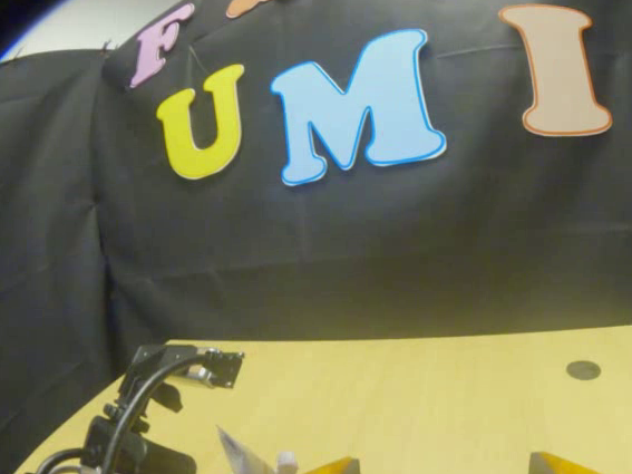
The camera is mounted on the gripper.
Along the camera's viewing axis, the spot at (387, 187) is 65cm out.
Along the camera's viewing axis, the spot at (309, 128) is 73cm out.
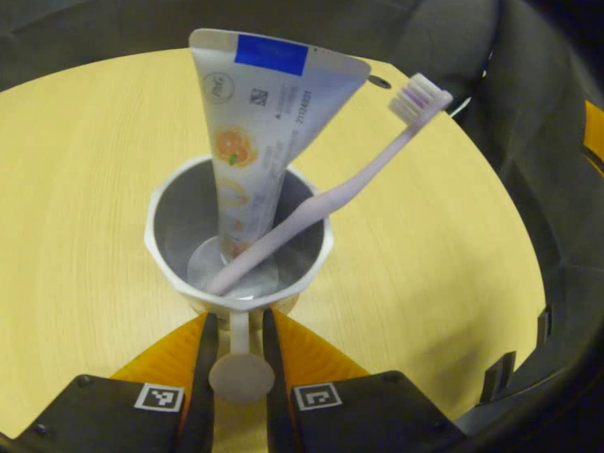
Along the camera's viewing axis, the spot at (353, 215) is 24cm out.
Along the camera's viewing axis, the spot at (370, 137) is 31cm out.
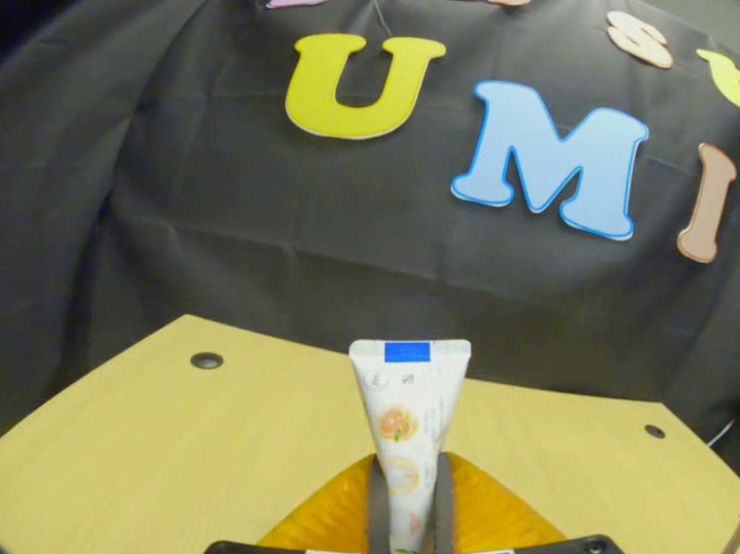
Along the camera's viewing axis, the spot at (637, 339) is 58cm out.
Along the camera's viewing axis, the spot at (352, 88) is 60cm out.
